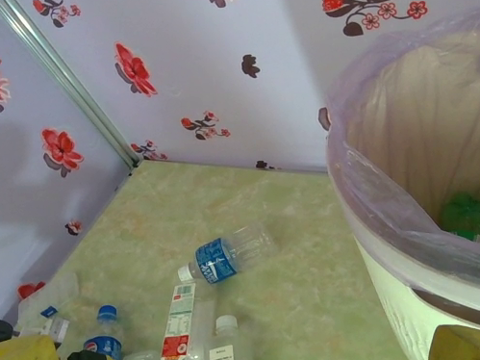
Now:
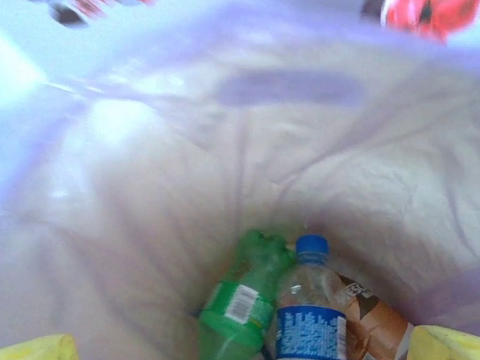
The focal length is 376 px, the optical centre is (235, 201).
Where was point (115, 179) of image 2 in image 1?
[398, 108]
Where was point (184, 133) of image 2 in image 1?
[448, 87]
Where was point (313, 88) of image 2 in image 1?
out of view
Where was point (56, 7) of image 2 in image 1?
[350, 22]
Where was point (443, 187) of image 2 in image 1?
out of view
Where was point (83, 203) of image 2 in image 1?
[380, 114]
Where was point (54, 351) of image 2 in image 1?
on the gripper
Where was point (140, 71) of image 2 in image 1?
[445, 34]
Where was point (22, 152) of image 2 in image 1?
[368, 69]
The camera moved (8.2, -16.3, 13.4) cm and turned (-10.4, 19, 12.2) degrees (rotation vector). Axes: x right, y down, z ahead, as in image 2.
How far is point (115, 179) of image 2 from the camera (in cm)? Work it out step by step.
In image 1: (398, 108)
Lens distortion: small
With the camera's turn undone = (398, 108) rotated by (10.4, -19, -12.2) degrees = (241, 22)
Parallax in y = 22 - 179 = -157 px
Pixels from centre = 22 - 201 = -179 px
Depth = (focal length * move down - pixels from centre * move ahead) / parallax = (376 * (-16.3) - (-179) * 13.4) / (-157) = (-6128.8 - (-2398.6)) / (-157) = -3730.2 / (-157) = 23.8 cm
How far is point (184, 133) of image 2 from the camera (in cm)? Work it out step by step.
In image 1: (448, 87)
Lens distortion: small
With the camera's turn undone = (448, 87) rotated by (10.4, -19, -12.2) degrees = (282, -4)
Parallax in y = -4 - 133 = -137 px
Pixels from centre = -4 - 201 = -205 px
Depth = (focal length * move down - pixels from centre * move ahead) / parallax = (376 * (-16.3) - (-205) * 13.4) / (-137) = (-6128.8 - (-2747)) / (-137) = -3381.8 / (-137) = 24.7 cm
